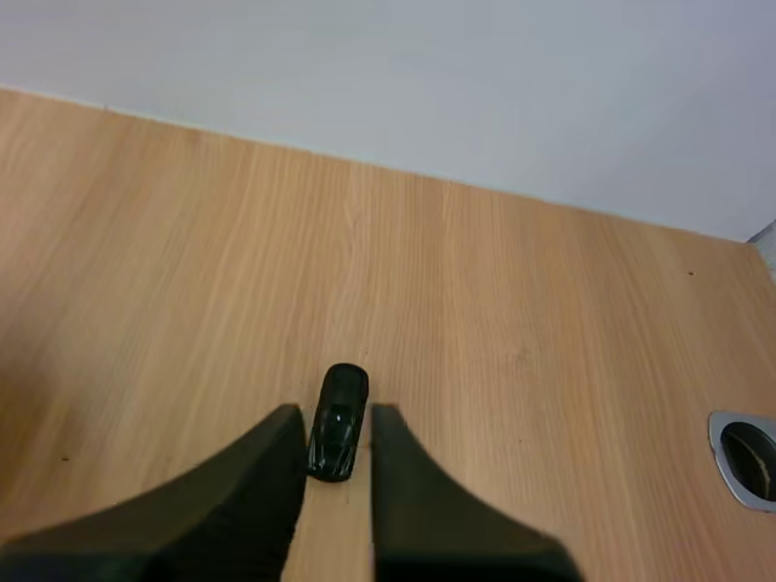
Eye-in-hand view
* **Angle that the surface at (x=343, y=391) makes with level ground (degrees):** 10
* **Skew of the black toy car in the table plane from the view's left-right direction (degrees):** 81
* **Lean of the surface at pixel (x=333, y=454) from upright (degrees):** 75
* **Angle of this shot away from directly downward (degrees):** 35
